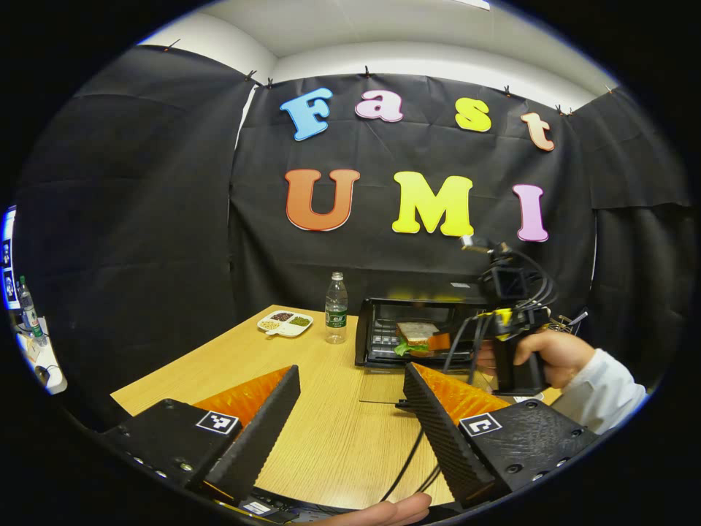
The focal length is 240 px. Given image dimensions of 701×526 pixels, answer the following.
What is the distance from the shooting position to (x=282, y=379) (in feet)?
0.382

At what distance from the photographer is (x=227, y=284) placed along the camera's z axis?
0.878 metres

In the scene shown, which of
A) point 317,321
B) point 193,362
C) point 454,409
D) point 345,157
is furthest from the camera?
point 345,157

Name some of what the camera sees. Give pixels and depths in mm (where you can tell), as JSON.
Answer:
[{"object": "sandwich", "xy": [415, 333], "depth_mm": 466}, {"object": "divided snack dish", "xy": [285, 322], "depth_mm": 638}, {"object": "table", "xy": [331, 438], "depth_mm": 253}, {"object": "water bottle", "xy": [335, 307]}]

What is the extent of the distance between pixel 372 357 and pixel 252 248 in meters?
0.713

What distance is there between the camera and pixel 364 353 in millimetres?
459

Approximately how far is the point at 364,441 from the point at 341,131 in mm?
1118

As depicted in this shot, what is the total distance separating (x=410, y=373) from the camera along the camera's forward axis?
125mm

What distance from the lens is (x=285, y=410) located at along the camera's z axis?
10.2 cm

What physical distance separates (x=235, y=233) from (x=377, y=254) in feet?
1.953

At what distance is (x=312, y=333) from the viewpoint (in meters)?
0.620

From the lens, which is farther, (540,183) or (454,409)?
(540,183)

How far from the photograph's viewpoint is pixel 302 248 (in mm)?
886

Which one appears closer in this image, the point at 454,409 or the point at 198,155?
the point at 454,409

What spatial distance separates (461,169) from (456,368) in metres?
0.835

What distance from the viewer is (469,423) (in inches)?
2.37

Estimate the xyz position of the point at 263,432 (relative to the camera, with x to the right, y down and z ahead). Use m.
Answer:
(-0.039, 0.084, 0.072)

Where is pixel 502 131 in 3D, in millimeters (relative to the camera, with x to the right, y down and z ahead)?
(714, -722, 767)
